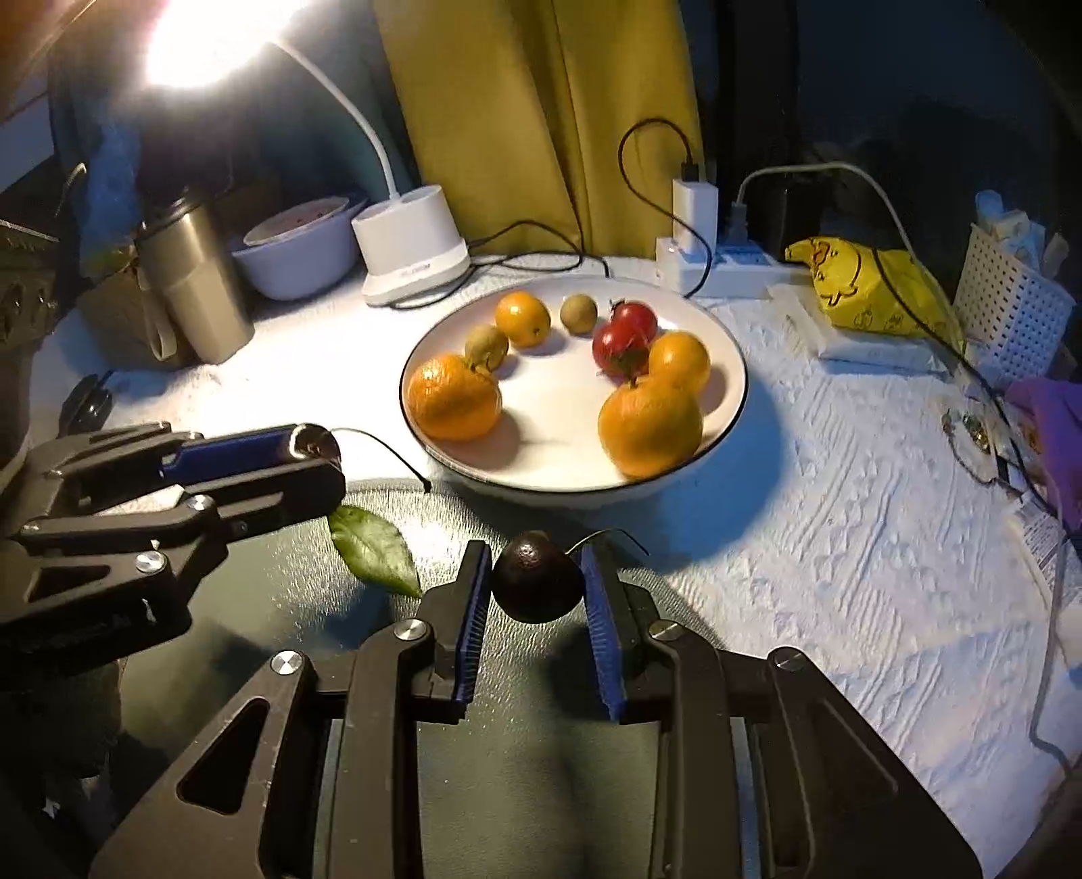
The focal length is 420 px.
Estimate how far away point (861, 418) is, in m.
0.182
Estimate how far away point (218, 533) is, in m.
0.087
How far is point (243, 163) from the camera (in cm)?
30.8
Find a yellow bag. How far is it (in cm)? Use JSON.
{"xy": [854, 297], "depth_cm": 19.2}
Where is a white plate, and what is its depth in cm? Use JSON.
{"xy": [542, 456], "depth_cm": 18.7}
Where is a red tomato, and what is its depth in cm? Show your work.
Location: (621, 349)
Endpoints: (591, 347), (647, 351)
Apparent span = √((647 − 591)² + (351 − 347)²) = 56 px
Physical span ≈ 2.8 cm
Depth = focal length × physical span ÷ apparent span = 420 × 2.8 ÷ 56 = 21.0 cm
